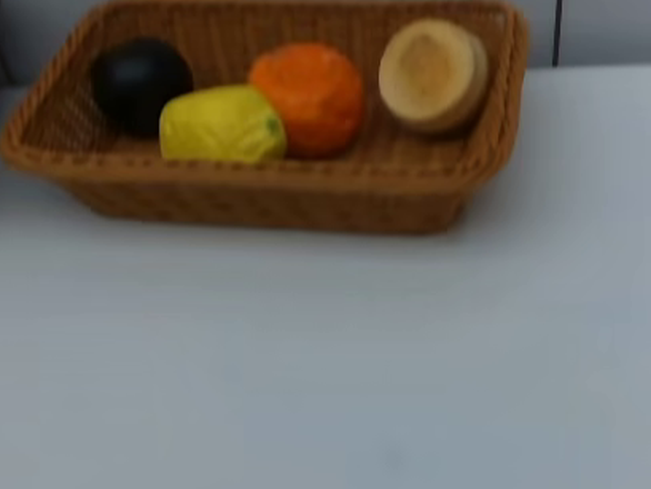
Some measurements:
**Taking depth into account, what's the distance between the spot at (229, 201) and the spot at (343, 383)? Round it.**
0.14 metres

**camera to the spot at (231, 180) distance pls
Round it.**
0.52 metres

**is the spot at (101, 102) nearer to camera compared to the spot at (217, 174)
True or false?**
False

**Camera-to-spot at (343, 383) range? Round it.**
0.49 metres

